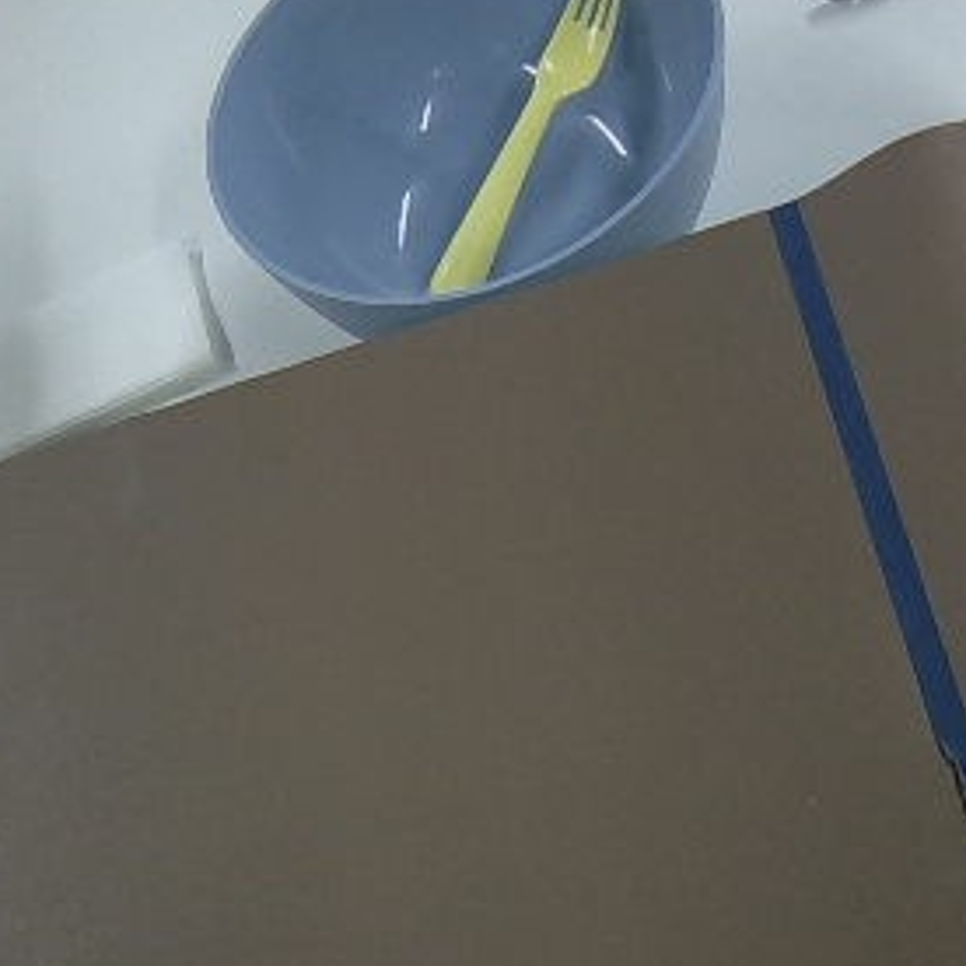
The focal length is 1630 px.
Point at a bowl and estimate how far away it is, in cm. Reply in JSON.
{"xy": [372, 85], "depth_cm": 64.3}
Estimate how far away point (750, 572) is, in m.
0.472
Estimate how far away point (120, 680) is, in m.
0.510
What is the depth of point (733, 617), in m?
0.467
